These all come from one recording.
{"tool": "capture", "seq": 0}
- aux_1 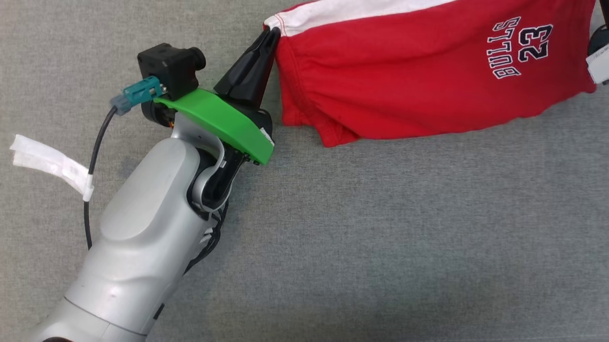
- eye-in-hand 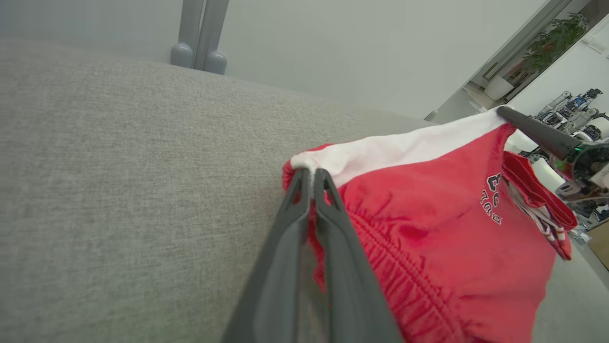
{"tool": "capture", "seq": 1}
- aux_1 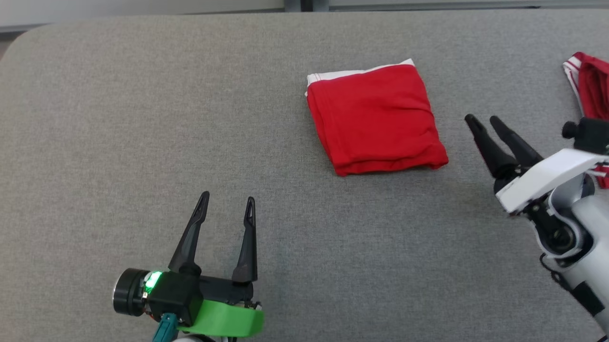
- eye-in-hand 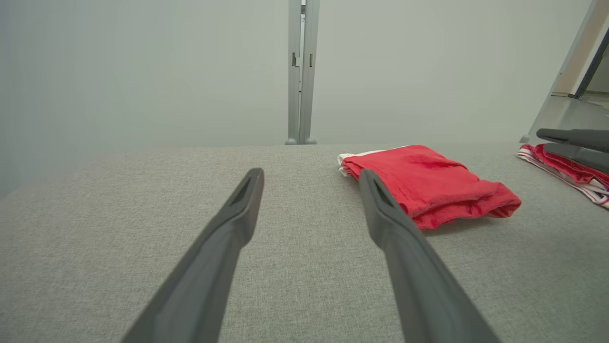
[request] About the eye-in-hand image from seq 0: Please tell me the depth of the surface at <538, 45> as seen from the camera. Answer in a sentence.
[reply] That's 124.6 inches.
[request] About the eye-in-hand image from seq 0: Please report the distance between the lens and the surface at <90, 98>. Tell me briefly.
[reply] Approximately 5.3 inches.
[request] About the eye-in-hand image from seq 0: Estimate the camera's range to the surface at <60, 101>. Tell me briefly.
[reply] Looks like 4.9 inches.
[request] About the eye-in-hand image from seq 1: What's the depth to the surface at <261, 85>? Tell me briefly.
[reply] Roughly 27.0 inches from the viewpoint.
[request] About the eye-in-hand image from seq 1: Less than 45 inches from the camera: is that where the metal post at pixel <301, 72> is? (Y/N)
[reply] Y.
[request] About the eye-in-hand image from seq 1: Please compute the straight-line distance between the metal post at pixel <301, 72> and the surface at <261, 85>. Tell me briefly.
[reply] Roughly 4.9 inches.
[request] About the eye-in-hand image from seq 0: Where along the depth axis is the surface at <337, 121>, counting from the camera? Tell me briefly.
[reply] Close to 10.1 inches.
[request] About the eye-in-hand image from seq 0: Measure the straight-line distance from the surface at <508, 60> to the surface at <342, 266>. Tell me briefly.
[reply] Straight line: 197.5 inches.
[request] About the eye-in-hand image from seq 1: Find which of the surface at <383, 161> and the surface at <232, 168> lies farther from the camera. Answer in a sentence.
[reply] The surface at <232, 168>, it's more distant.
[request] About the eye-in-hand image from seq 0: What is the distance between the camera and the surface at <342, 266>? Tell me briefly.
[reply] Close to 2.5 inches.
